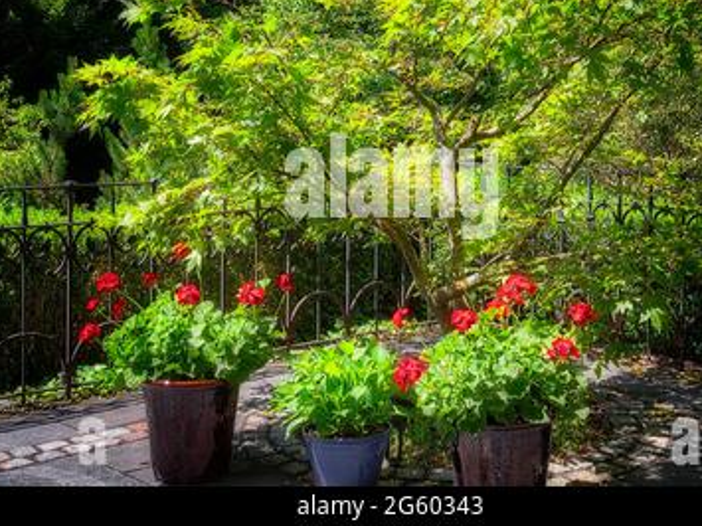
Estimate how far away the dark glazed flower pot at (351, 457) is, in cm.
450.4
